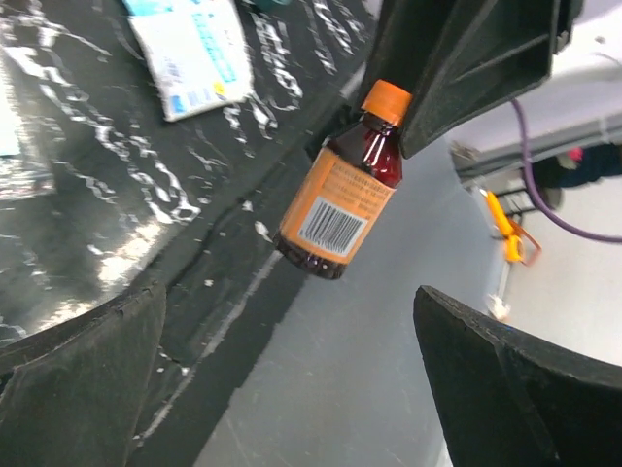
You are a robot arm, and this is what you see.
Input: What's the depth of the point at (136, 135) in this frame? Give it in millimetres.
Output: Maybe 372 millimetres.
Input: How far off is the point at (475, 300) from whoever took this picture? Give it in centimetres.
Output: That's 82.6 centimetres.
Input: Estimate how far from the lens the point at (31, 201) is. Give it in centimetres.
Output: The camera is 30.3 centimetres from the point at (31, 201).
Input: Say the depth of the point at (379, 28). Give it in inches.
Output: The depth is 8.3 inches.
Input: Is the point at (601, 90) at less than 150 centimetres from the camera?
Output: Yes
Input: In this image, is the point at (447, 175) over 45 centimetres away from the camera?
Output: Yes
